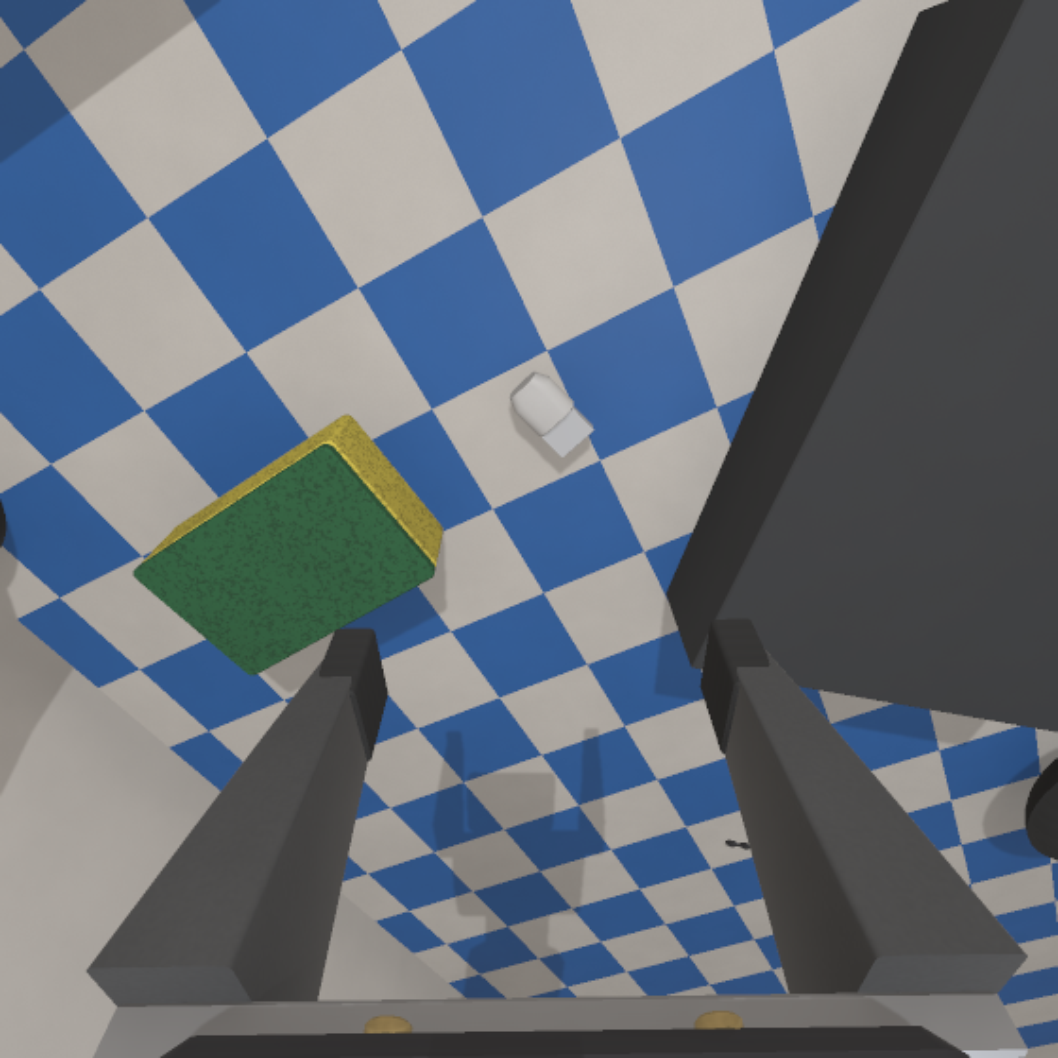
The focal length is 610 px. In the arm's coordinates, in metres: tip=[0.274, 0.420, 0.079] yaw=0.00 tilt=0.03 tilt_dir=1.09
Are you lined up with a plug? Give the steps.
Plug: at (550, 412)
Going straight down, the gripper lands at: (530, 410)
Gap right in the image ≈ 0.008 m
Gap up in the image ≈ -0.001 m
Image right, in the arm's axes = (cos(yaw), sin(yaw)) = (cos(0.00), sin(0.00)) = (1.000, 0.000)
Image up, in the arm's axes = (-sin(yaw), cos(yaw)) = (0.000, 1.000)
Move = gap right × image right + gap up × image up = 0.008 × (1.000, 0.000) + (-0.001) × (0.000, 1.000) = (0.008, -0.001) m
Goal = tip + move = (0.274, 0.420) + (0.008, -0.001) = (0.282, 0.419) m
Length of the move = √(0.008² + (-0.001)²) = 0.008 m
Lined up (within 0.02 m)? 0.008 < 0.02, so yes
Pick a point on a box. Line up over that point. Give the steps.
Box: at (913, 403)
Going straight down, the gripper lands at: (530, 410)
Gap right in the image ≈ 0.134 m
Gap up in the image ≈ 0.014 m
Image right, in the arm's axes = (cos(yaw), sin(yaw)) = (cos(0.00), sin(0.00)) = (1.000, 0.000)
Image up, in the arm's axes = (-sin(yaw), cos(yaw)) = (0.000, 1.000)
Move = gap right × image right + gap up × image up = 0.134 × (1.000, 0.000) + 0.014 × (0.000, 1.000) = (0.134, 0.014) m
Goal = tip + move = (0.274, 0.420) + (0.134, 0.014) = (0.408, 0.434) m
Length of the move = √(0.134² + 0.014²) = 0.135 m
Lined up to begin with (within 0.02 m)? 0.135 ≥ 0.02, so no
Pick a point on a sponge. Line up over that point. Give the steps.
Sponge: at (297, 550)
Going straight down, the gripper lands at: (530, 410)
Gap right in the image ≈ -0.103 m
Gap up in the image ≈ -0.049 m
Image right, in the arm's axes = (cos(yaw), sin(yaw)) = (cos(0.00), sin(0.00)) = (1.000, 0.000)
Image up, in the arm's axes = (-sin(yaw), cos(yaw)) = (0.000, 1.000)
Move = gap right × image right + gap up × image up = -0.103 × (1.000, 0.000) + (-0.049) × (0.000, 1.000) = (-0.103, -0.049) m
Goal = tip + move = (0.274, 0.420) + (-0.103, -0.049) = (0.171, 0.371) m
Length of the move = √((-0.103)² + (-0.049)²) = 0.114 m
Lined up to begin with (within 0.02 m)? 0.114 ≥ 0.02, so no
